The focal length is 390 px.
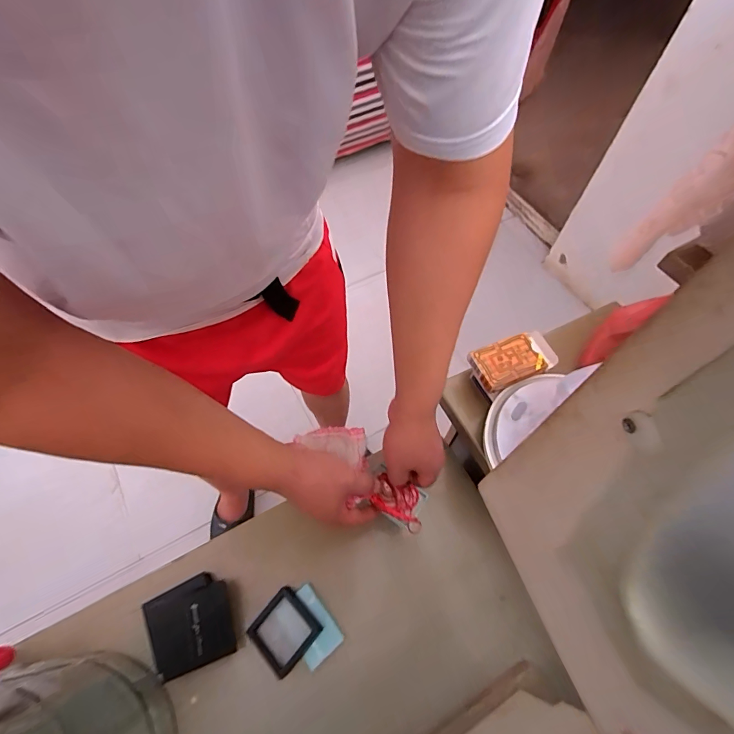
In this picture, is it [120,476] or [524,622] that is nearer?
[524,622]

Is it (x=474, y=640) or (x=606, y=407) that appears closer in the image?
(x=606, y=407)

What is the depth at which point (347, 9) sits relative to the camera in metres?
0.175

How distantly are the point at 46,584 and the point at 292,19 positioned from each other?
1221 millimetres

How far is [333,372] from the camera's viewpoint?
30.51 inches

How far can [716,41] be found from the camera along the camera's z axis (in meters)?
0.816

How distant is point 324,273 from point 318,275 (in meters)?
0.013

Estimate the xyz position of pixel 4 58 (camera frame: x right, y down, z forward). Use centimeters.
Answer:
(-12.2, -10.3, 13.5)

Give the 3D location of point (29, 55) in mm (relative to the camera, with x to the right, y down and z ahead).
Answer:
(-116, -107, 137)

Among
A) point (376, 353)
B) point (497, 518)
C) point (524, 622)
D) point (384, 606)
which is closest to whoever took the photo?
point (497, 518)

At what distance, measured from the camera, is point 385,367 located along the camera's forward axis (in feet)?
4.935

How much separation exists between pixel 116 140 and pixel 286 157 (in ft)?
0.326

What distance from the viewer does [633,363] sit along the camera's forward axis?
16.2 cm

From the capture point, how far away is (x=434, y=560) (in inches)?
25.31

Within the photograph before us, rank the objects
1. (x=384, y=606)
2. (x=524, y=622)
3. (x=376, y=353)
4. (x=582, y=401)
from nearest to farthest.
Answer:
(x=582, y=401)
(x=524, y=622)
(x=384, y=606)
(x=376, y=353)

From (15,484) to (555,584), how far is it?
1.317m

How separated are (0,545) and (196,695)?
0.784 meters

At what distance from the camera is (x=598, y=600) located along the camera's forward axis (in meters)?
0.223

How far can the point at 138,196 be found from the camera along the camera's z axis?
0.631 feet

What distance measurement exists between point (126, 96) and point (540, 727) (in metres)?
0.733

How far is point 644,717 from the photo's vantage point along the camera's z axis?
0.215 meters

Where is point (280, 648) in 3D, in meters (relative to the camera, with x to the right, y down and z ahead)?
(-0.104, 0.341, 0.468)

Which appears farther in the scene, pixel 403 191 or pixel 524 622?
pixel 524 622
